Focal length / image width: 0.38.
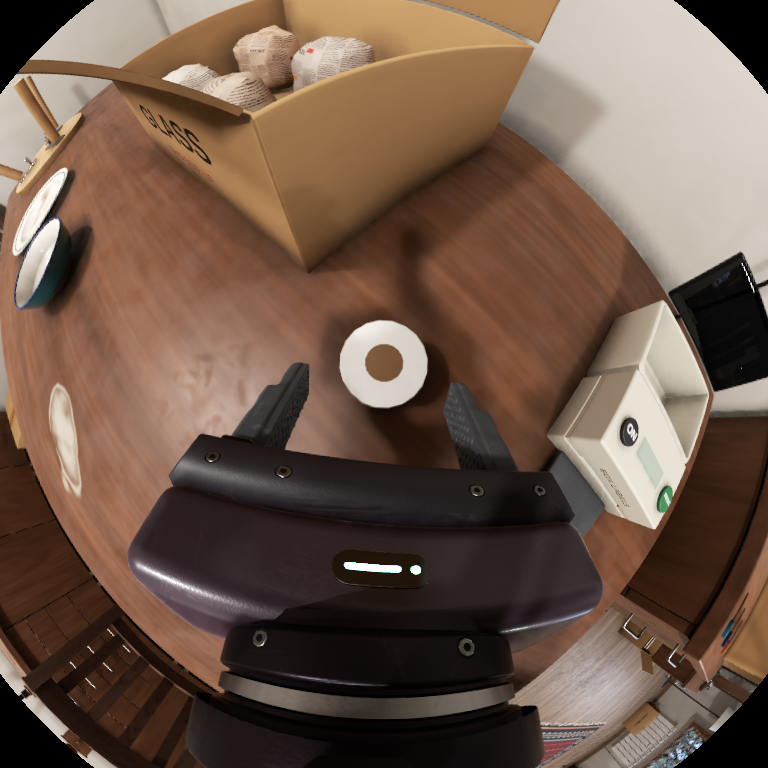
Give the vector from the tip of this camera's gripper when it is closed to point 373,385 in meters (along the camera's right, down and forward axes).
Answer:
(-0.003, -0.001, 0.014)

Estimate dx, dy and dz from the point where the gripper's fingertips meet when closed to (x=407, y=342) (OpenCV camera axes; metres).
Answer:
(0.018, -0.029, 0.018)

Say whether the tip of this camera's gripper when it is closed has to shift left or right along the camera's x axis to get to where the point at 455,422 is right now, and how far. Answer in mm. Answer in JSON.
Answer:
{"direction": "right", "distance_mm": 39}

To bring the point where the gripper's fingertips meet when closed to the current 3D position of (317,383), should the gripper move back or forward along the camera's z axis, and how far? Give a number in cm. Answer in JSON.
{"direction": "forward", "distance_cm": 6.1}

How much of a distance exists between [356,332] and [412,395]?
0.173 ft

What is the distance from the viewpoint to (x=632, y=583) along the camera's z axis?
27.1 centimetres

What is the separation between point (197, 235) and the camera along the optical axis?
0.23 meters

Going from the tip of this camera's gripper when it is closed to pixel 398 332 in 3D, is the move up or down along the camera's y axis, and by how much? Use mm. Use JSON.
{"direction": "up", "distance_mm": 35}

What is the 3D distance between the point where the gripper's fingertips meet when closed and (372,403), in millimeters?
17

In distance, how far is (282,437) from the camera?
11.7 centimetres

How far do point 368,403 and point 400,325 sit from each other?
0.05 meters

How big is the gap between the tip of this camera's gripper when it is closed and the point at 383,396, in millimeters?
15

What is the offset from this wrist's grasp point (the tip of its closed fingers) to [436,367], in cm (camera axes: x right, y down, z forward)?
(4.6, -1.6, 6.9)

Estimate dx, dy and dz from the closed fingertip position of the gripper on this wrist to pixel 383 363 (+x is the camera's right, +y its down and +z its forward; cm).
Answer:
(0.3, -1.5, 1.5)

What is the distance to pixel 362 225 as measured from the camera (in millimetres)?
232

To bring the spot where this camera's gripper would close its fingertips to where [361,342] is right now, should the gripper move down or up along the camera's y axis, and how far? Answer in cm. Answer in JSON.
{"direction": "up", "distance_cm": 2.8}

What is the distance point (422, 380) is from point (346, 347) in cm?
5.2

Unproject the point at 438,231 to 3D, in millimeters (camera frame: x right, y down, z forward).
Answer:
(51, -144, 244)

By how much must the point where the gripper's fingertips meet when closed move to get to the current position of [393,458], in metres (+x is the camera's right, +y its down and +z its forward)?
(0.011, 0.057, 0.061)

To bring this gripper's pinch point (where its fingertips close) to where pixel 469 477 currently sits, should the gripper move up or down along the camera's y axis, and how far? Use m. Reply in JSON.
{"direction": "down", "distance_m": 0.024}
